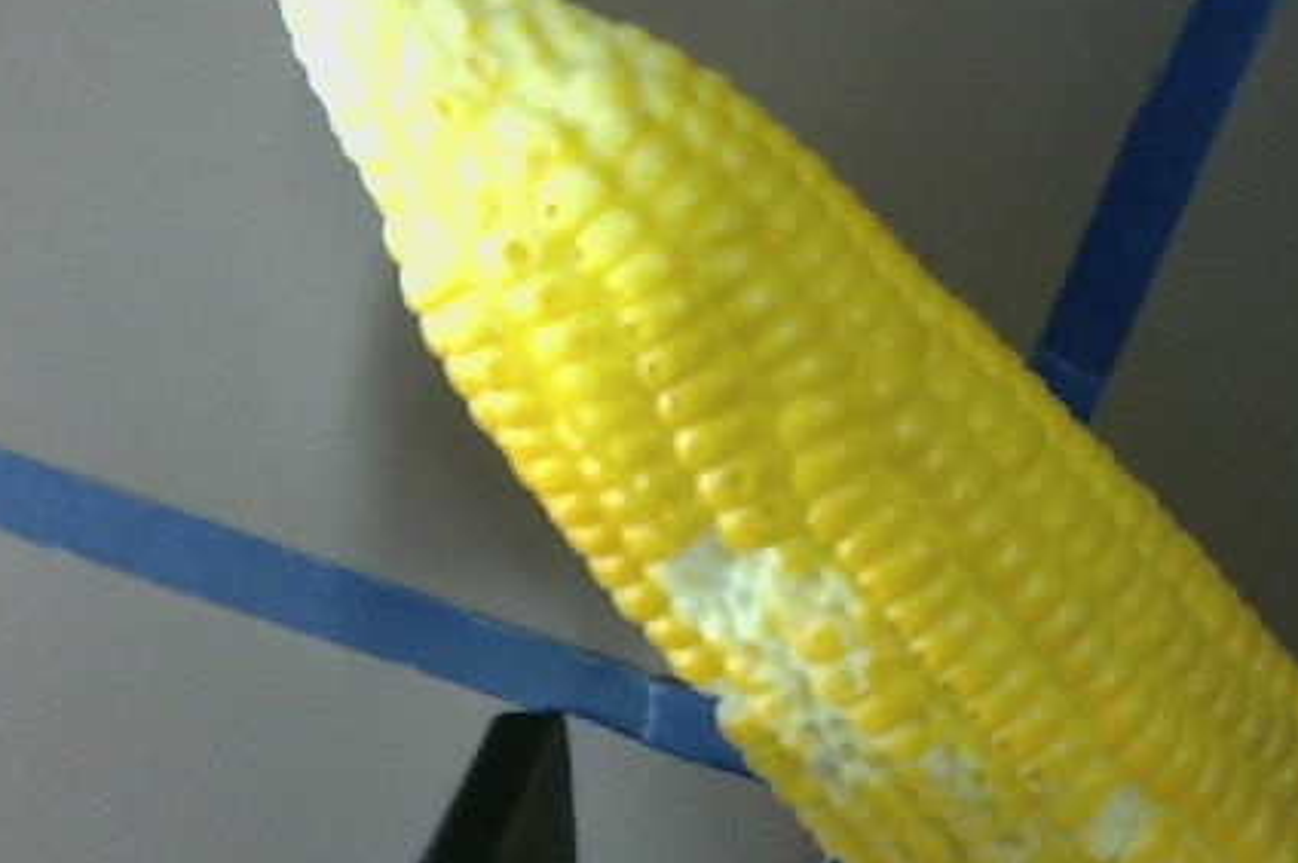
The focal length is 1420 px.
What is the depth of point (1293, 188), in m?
0.17
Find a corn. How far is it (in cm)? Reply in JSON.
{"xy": [1017, 705], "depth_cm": 13.0}
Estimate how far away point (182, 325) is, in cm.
16.8
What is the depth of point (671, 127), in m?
0.13
